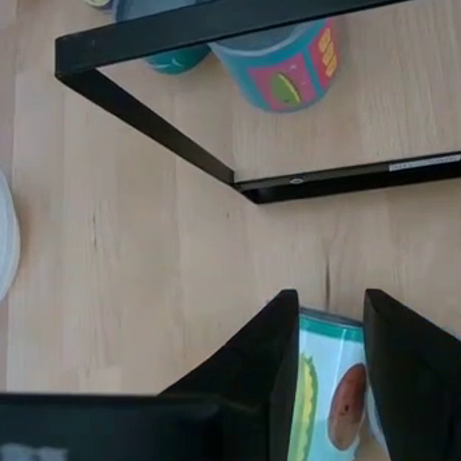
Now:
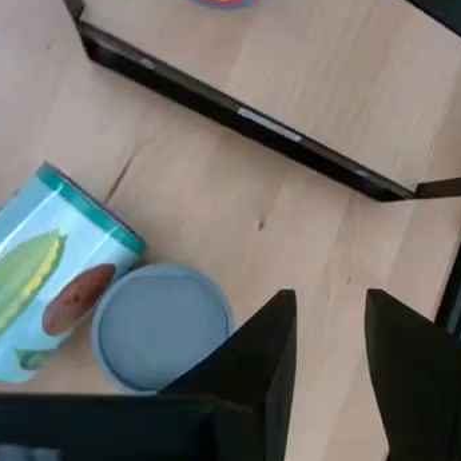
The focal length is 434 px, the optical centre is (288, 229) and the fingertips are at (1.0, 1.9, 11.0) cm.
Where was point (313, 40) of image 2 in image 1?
[416, 66]
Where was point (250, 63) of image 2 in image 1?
[374, 125]
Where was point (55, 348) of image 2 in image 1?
[353, 458]
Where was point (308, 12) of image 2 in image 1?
[397, 48]
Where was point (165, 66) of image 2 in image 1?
[311, 174]
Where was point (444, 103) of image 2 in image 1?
out of view
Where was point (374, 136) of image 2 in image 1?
out of view
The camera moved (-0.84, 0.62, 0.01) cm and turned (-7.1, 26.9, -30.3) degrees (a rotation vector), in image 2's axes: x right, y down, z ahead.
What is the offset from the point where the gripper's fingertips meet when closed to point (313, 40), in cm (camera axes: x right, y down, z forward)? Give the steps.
Same point in image 1: (416, 66)
Lens distortion: small, but the shift is too small to rely on once the turn is undone
Estimated depth ≈ 23.8 cm
Right of the camera = (x − centre x) × depth / focal length = (313 − 288) × 23.8 / 434 = 1.4 cm
Down from the camera = (y − centre y) × depth / focal length = (40 − 229) × 23.8 / 434 = -10.4 cm
Offset = (right, down, depth) − fingertips = (1.4, -10.4, 23.8) − (1.0, 1.9, 11.0) = (0.4, -12.3, 12.8) cm
Would closing now pinch that exact spot? no
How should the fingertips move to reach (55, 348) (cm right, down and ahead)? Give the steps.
Same point in image 1: (353, 458)
Lens distortion: small, but the shift is too small to rely on once the turn is undone
Estimated depth ≈ 20.1 cm
Right of the camera = (x − centre x) × depth / focal length = (55 − 288) × 20.1 / 434 = -10.8 cm
Down from the camera = (y − centre y) × depth / focal length = (348 − 229) × 20.1 / 434 = 5.5 cm
Offset = (right, down, depth) − fingertips = (-10.8, 5.5, 20.1) − (1.0, 1.9, 11.0) = (-11.8, 3.6, 9.1) cm
Would closing now pinch that exact spot? no
